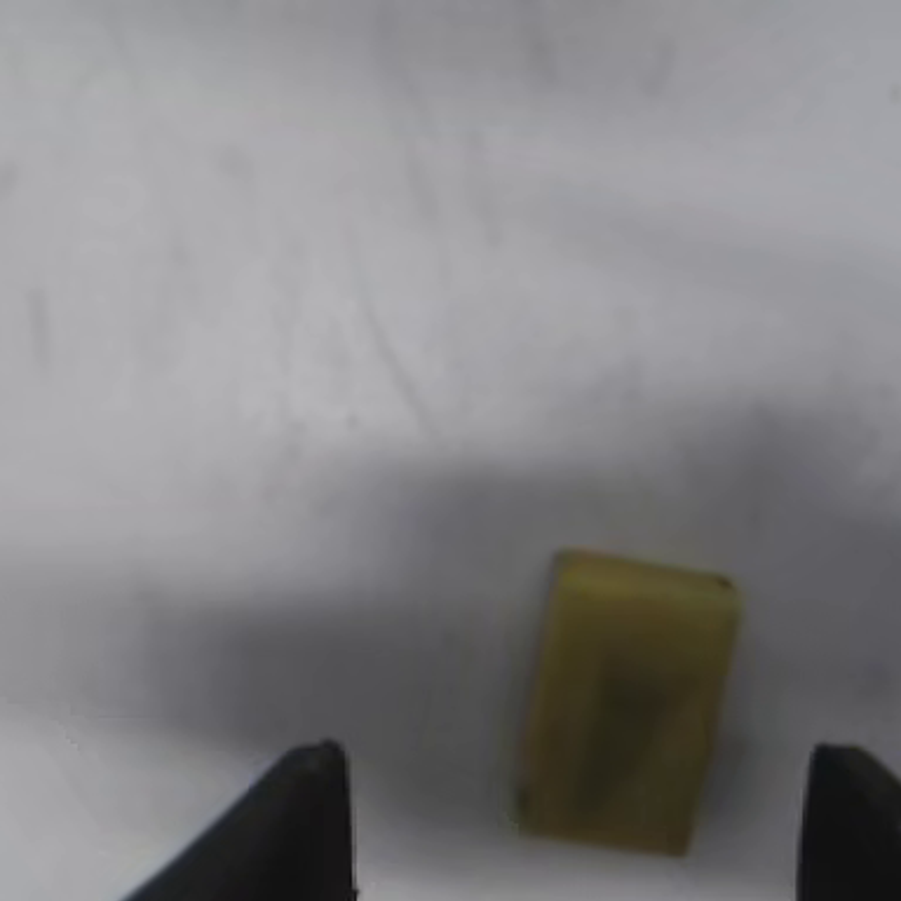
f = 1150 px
Quick check: width of the small yellow eraser @ (x=632, y=695)?
Options: 2.1 cm | 4.5 cm
Answer: 2.1 cm
In this picture, how far from the camera is the small yellow eraser @ (x=632, y=695)?
Options: 6.4 cm | 12.9 cm
Answer: 12.9 cm
How long is the small yellow eraser @ (x=632, y=695) at its longest point?
Options: 3.3 cm | 2.0 cm
Answer: 3.3 cm
